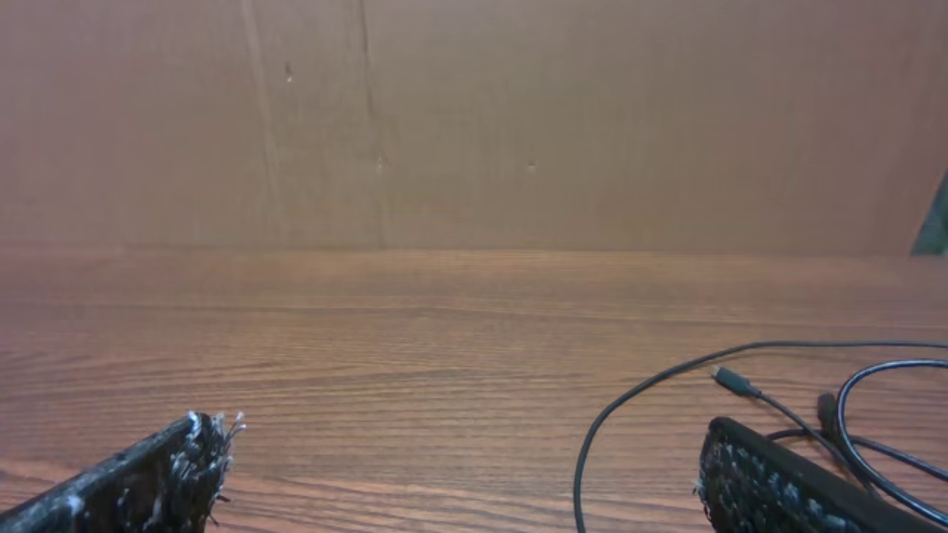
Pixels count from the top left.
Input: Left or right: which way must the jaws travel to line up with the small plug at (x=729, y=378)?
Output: Right
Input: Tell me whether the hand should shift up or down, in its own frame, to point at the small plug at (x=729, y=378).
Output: Down
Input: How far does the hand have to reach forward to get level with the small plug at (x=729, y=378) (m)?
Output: 0.238 metres
